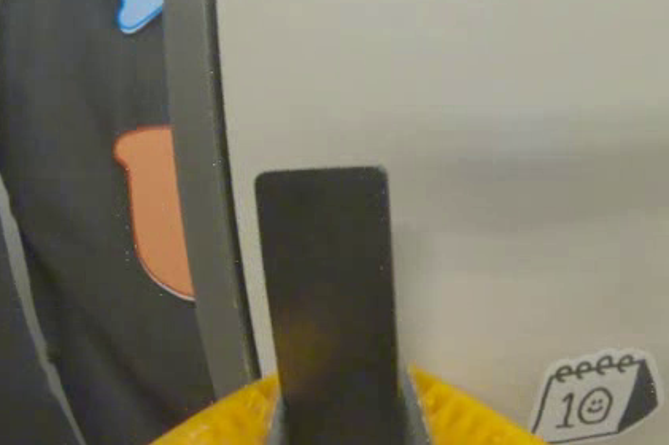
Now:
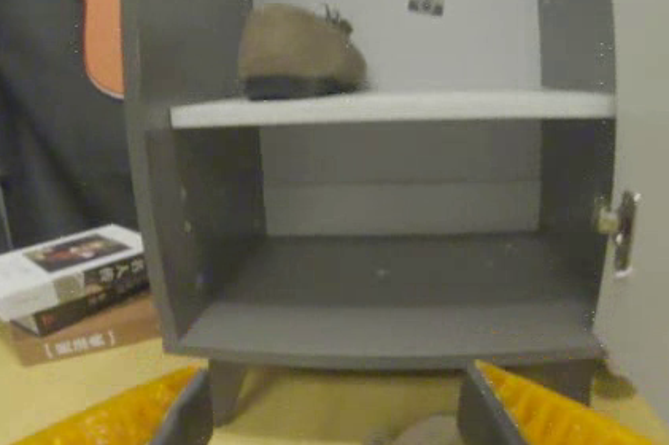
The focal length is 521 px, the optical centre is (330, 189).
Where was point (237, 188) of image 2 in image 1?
hidden
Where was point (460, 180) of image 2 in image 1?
hidden
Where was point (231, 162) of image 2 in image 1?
hidden
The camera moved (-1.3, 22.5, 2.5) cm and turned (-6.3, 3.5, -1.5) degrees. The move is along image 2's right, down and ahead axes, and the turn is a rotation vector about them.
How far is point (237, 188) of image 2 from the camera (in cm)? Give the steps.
Same point in image 1: hidden, so can't triangulate
Depth ≈ 53.3 cm
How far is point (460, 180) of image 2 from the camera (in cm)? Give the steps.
Same point in image 1: hidden, so can't triangulate
Depth ≈ 59.2 cm
